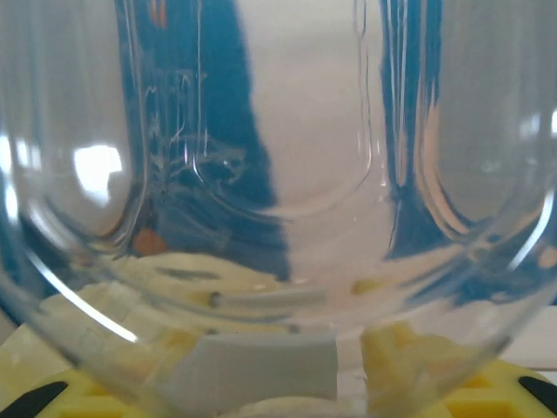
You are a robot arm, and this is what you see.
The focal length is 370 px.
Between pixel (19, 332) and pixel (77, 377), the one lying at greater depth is pixel (19, 332).
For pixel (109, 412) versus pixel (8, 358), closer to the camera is pixel (109, 412).
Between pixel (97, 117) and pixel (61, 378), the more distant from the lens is pixel (97, 117).
